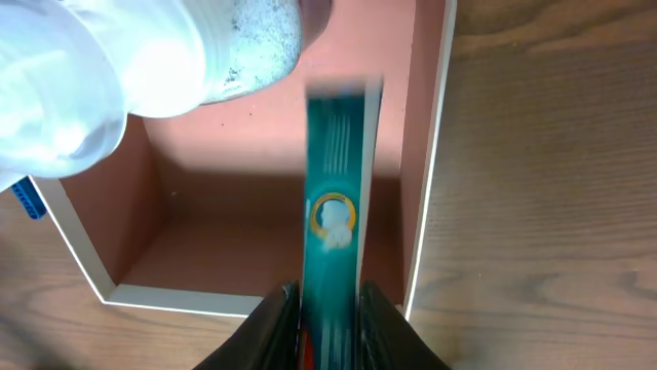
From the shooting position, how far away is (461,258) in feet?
0.908

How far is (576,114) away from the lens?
8.14 inches

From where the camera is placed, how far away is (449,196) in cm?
24.8

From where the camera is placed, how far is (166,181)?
266 millimetres

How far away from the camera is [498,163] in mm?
230

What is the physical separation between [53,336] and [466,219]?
504mm

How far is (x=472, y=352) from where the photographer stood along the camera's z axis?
0.338 m

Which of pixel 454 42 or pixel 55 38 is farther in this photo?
pixel 454 42

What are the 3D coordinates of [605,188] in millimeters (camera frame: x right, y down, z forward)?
(195, 4, 230)

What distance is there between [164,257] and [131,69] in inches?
7.35

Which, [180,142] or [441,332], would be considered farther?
[441,332]

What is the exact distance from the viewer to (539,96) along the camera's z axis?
0.668 ft

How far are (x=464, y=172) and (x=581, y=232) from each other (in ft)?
0.352

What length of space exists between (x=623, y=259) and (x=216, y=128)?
329 millimetres

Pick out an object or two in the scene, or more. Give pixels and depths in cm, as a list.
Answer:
- teal tube (334, 206): 7.3 cm

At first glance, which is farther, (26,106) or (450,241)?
(450,241)

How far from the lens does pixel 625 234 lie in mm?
247

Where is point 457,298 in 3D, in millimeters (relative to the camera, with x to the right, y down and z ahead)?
(120, 104, 301)
